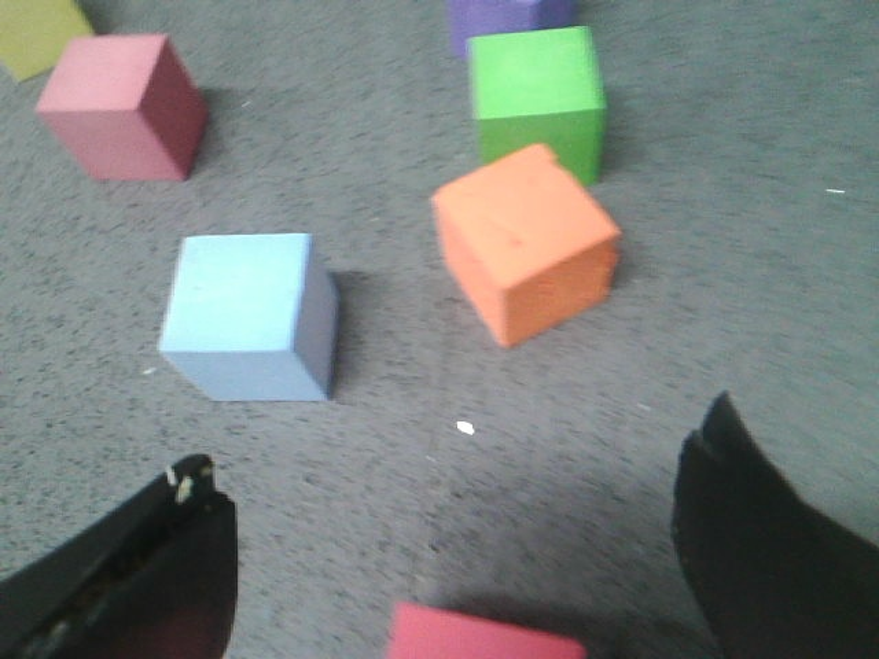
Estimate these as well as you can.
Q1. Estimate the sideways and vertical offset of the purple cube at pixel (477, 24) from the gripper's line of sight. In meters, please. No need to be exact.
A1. right by 0.02 meters, then up by 0.09 meters

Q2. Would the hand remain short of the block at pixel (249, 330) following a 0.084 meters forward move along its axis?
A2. yep

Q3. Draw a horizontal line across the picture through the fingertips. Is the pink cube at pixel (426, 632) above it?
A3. nope

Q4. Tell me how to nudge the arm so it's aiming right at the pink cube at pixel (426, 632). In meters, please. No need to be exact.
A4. left by 0.01 meters, then down by 0.11 meters

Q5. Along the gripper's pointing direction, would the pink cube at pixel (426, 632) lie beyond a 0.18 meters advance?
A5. nope

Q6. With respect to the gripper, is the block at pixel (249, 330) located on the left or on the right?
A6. left

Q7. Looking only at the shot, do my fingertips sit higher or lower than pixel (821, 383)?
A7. lower

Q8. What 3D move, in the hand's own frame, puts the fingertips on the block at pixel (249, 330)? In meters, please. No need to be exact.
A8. left by 0.09 meters, then down by 0.04 meters, then forward by 0.17 meters

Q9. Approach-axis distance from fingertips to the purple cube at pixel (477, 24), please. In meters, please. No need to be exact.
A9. 0.35 meters

